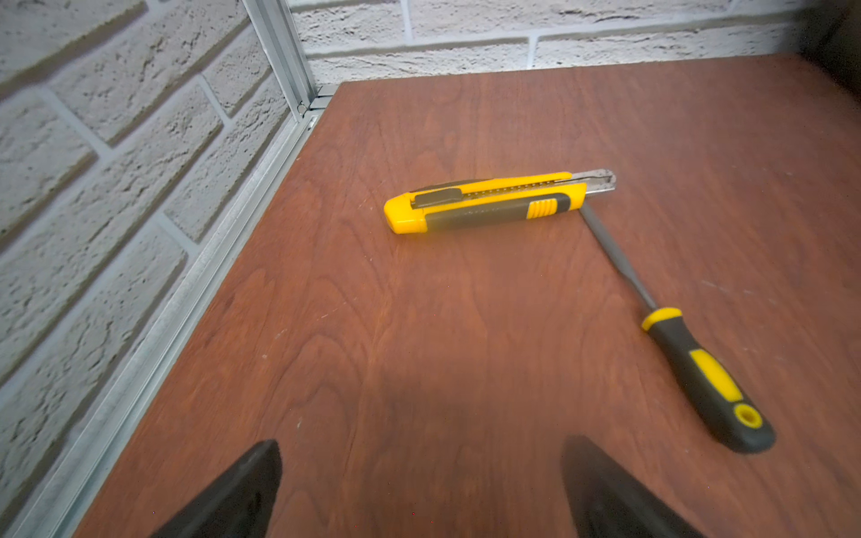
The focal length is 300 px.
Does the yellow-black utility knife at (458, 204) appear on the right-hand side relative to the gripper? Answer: Yep.
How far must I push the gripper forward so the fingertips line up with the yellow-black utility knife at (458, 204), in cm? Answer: 14.5 cm more.
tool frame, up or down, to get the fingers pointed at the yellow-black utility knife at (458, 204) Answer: In the gripper's own frame, pointing straight at the yellow-black utility knife at (458, 204) requires the gripper to move up.
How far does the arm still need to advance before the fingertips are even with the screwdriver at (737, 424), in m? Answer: Close to 0.018 m.
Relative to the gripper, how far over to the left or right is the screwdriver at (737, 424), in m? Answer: For the screwdriver at (737, 424): 0.123 m to the right.
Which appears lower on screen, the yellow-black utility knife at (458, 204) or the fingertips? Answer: In the image, the fingertips appear lower than the yellow-black utility knife at (458, 204).
